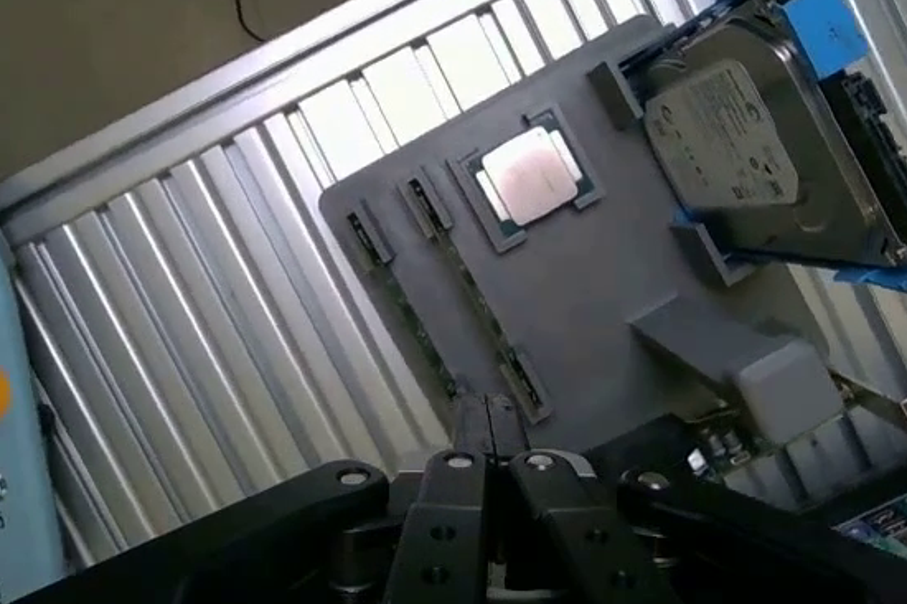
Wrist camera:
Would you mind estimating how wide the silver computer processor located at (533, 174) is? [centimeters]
4.9
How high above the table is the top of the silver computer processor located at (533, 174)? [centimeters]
2.2
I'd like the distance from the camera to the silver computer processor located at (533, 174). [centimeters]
33.6
